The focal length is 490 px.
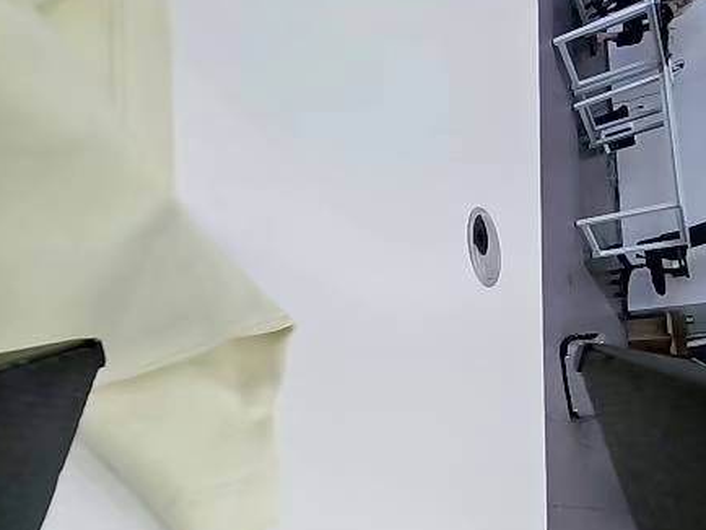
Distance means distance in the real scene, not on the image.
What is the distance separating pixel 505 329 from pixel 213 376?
0.958 feet

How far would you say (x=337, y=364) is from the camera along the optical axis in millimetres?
218

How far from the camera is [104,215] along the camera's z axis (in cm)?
13.2

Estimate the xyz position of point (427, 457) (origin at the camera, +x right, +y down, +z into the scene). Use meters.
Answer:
(0.042, 0.109, 0.270)

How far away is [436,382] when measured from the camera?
0.958 feet

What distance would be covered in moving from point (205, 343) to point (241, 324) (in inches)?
0.62

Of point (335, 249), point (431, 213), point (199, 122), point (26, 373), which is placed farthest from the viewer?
point (431, 213)

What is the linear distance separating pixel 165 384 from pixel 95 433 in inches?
0.87

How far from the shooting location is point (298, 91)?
8.89 inches

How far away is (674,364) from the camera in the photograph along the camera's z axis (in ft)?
0.250

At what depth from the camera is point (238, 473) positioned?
0.153 metres

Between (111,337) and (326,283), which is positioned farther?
(326,283)

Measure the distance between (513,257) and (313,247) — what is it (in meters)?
0.262

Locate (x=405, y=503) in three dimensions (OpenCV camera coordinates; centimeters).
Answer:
(2.8, 12.4, 24.6)

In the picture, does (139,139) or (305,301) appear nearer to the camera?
(139,139)

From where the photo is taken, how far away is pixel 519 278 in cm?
43.3

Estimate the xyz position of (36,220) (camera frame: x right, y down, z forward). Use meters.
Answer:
(-0.076, -0.010, 0.119)

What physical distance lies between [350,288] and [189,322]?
0.340 ft

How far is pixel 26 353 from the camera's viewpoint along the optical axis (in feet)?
0.254

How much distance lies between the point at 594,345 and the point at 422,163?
9.50 inches

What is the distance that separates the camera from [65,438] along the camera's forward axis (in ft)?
0.273

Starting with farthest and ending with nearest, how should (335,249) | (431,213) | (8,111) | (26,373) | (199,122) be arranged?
(431,213) > (335,249) > (199,122) > (8,111) > (26,373)
